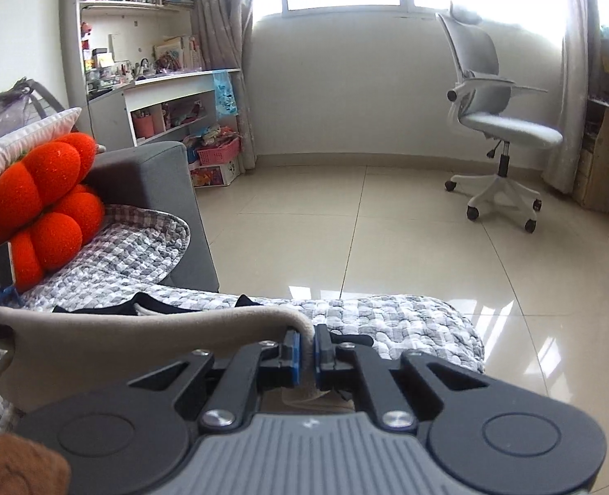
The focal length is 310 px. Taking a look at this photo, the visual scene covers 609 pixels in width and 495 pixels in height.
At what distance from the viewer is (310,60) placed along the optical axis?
1680 millimetres

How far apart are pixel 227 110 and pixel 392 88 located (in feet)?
3.29

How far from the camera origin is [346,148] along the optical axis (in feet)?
6.37

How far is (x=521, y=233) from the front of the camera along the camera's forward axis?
3.740 feet

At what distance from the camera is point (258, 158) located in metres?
2.10

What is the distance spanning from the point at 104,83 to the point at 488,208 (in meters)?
1.97

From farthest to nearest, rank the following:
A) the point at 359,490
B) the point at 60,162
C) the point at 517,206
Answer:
the point at 517,206
the point at 60,162
the point at 359,490

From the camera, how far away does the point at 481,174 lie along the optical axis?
173.4 cm

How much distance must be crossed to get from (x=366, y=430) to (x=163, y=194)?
705mm

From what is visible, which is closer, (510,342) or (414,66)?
(510,342)

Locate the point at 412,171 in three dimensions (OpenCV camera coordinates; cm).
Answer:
(68.8, -48.6, 182.7)

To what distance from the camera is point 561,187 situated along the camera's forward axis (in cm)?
140.6

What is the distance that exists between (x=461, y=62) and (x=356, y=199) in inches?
34.99

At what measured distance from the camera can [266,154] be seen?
2078 mm

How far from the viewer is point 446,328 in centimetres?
30.1

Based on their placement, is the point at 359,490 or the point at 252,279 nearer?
the point at 359,490

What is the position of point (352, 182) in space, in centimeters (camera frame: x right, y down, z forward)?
(27.7, -37.8, 173.9)

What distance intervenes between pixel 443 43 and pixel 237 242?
1.67 metres

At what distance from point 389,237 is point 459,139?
1052 millimetres

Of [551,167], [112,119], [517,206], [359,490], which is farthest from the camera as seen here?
[551,167]

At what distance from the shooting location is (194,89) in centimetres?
135.4

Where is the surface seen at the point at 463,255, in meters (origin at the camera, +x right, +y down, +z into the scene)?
(0.603, 0.028, 1.052)

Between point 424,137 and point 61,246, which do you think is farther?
point 424,137
